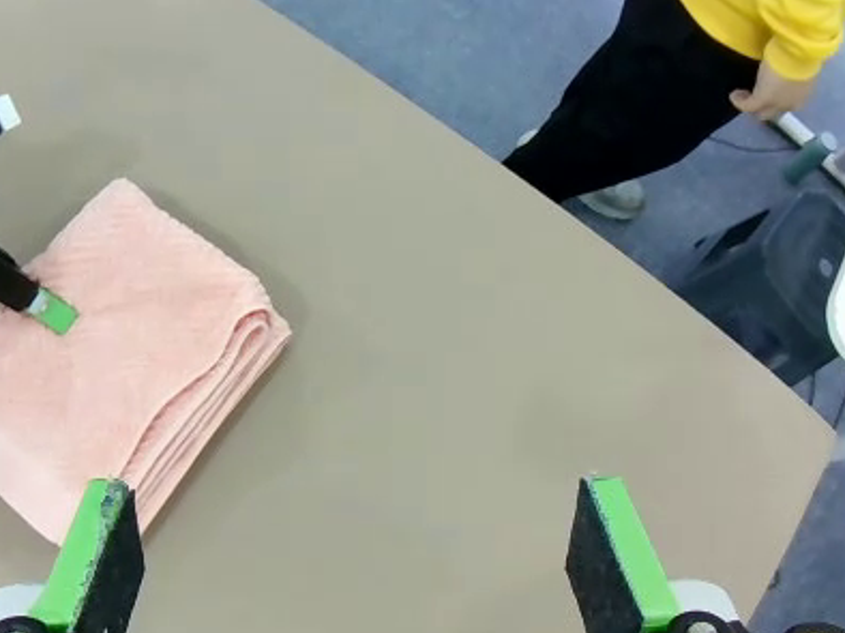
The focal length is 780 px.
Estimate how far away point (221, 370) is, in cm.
58.6
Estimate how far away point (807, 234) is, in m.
1.228
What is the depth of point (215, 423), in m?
0.593
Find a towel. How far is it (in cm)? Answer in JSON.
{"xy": [125, 395], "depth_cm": 57.2}
